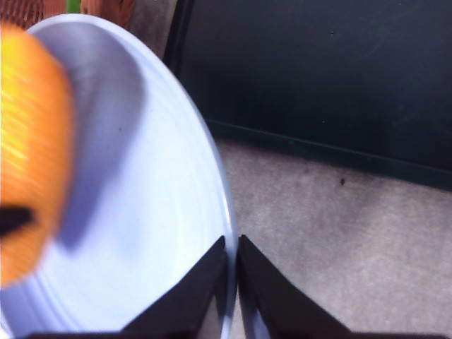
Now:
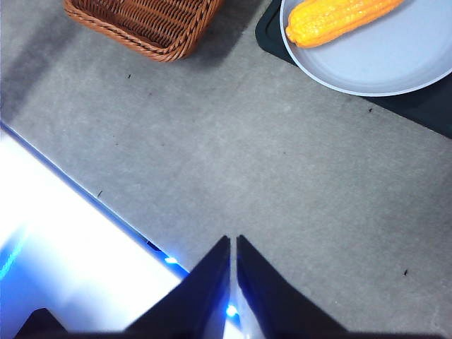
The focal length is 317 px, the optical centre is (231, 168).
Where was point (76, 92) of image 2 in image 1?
hidden
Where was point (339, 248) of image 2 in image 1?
out of view
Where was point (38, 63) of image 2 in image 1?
out of view
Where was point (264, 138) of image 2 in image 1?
hidden
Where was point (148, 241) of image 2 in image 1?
out of view
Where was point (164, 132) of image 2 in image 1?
hidden
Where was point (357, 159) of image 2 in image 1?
[345, 273]
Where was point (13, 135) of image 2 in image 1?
out of view
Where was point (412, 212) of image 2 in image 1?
out of view
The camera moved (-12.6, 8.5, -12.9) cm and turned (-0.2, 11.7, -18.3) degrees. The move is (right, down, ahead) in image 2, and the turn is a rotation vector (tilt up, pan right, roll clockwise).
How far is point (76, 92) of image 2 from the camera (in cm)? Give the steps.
In image 1: hidden, so can't triangulate
Depth by eye ≈ 44.6 cm
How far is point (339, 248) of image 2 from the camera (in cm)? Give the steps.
In image 1: out of view, so can't triangulate
Depth by eye ≈ 31.9 cm
